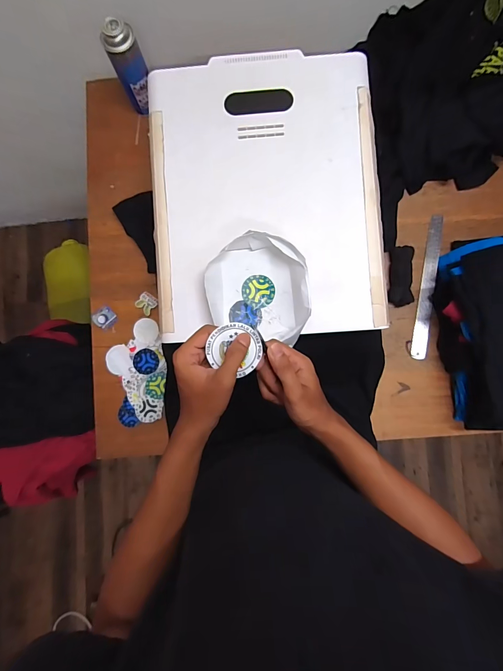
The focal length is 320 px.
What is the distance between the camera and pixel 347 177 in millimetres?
568

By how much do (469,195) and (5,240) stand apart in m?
1.92

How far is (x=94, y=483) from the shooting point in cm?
145.3

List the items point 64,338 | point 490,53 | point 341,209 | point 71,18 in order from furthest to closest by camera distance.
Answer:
point 71,18 > point 64,338 > point 490,53 > point 341,209

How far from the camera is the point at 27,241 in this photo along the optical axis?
1595 mm

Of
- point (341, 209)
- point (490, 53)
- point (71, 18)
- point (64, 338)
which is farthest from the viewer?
point (71, 18)

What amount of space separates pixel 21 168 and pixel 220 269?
1474 millimetres

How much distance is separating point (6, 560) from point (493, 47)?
94.67 inches

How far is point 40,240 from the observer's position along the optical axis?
5.250 ft

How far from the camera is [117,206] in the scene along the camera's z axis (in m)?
0.73

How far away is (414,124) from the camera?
0.65 meters

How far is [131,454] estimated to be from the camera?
698 millimetres

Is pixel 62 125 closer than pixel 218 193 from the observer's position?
No

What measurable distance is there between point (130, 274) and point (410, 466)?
1401 mm

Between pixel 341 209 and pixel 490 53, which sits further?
pixel 490 53

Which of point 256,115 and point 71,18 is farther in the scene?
point 71,18

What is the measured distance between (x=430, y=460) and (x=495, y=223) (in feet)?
3.68

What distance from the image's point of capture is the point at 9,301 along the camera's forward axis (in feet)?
5.10

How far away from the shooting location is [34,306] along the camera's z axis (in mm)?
1534

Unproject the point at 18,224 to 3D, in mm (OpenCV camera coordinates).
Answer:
(-1167, -555, 1620)

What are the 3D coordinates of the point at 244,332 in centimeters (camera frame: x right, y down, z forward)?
(-0.8, -0.3, 37.9)

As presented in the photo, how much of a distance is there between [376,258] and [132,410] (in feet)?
1.91

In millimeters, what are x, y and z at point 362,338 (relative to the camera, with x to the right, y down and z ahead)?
(228, 7, 666)
